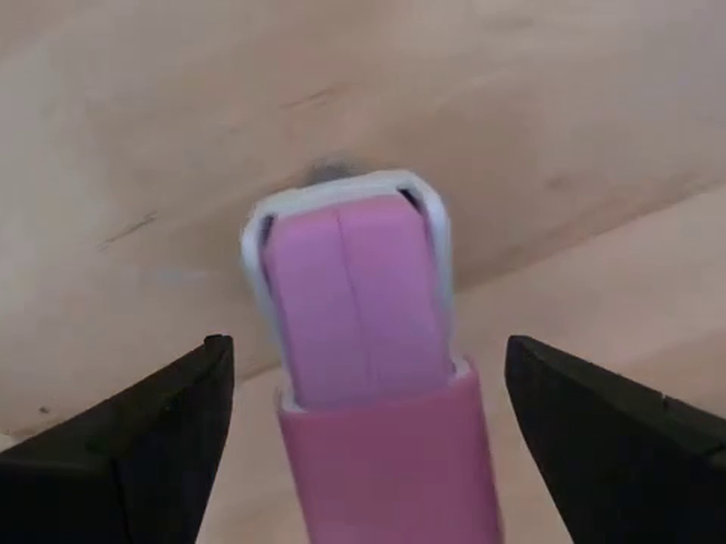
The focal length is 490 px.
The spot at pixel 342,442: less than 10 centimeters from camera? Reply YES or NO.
YES
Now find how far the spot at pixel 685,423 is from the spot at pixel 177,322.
around 10.0 centimeters
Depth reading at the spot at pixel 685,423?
around 6.9 centimeters
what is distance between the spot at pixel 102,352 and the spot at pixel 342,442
around 8.0 centimeters
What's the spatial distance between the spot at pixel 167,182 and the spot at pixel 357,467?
around 6.9 centimeters
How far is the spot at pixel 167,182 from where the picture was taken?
around 9.9 centimeters
